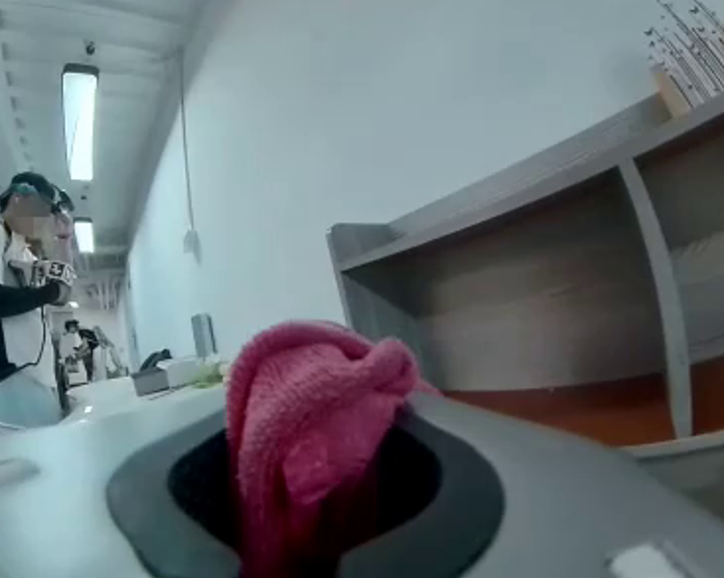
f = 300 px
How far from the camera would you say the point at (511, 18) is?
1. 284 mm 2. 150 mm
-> 1.
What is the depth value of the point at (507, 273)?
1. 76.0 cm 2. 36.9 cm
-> 2.
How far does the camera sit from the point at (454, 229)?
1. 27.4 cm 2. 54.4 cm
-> 1.
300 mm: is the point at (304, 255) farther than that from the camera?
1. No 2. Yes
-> 2.
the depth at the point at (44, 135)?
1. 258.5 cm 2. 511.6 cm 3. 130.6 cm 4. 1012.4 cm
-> 3.
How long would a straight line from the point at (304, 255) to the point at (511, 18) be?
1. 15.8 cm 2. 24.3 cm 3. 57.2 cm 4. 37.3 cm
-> 3.
